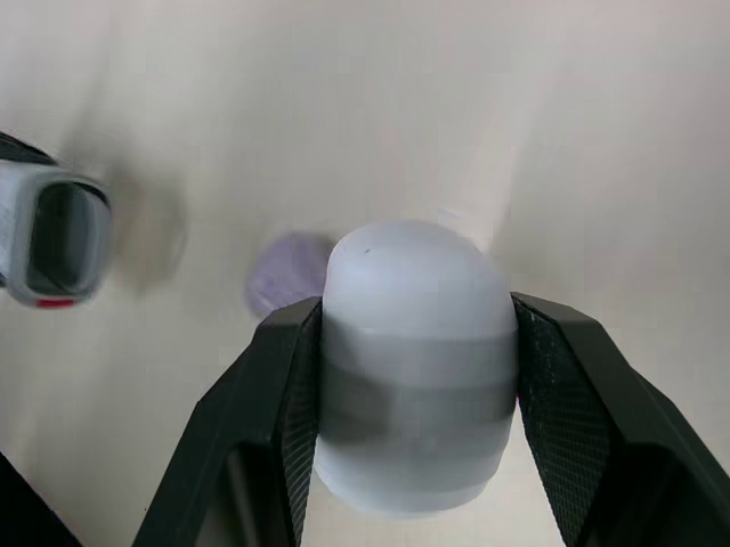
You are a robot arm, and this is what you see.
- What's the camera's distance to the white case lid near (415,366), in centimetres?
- In camera coordinates, the white case lid near (415,366) has a depth of 7.7 cm.
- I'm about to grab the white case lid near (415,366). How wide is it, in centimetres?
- To fit around the white case lid near (415,366), the fingers should spread 3.8 cm.
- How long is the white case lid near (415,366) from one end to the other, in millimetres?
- The physical length of the white case lid near (415,366) comes to roughly 56 mm.
